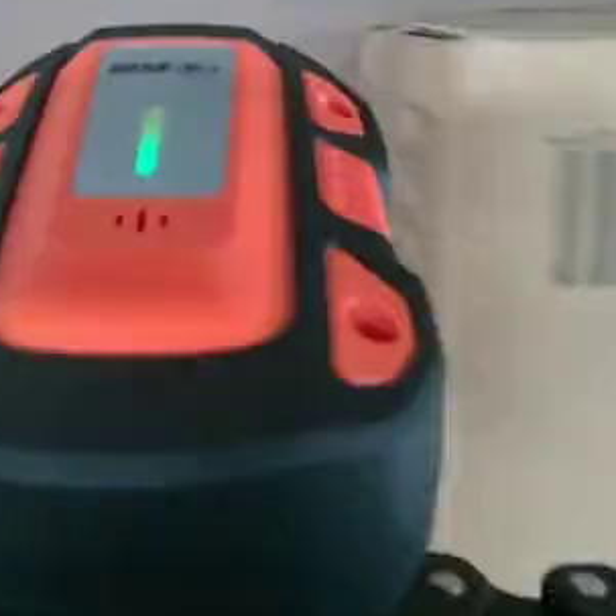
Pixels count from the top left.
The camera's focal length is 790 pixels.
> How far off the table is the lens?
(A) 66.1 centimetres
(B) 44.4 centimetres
B
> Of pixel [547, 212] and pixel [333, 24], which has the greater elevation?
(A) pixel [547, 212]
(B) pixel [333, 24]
A
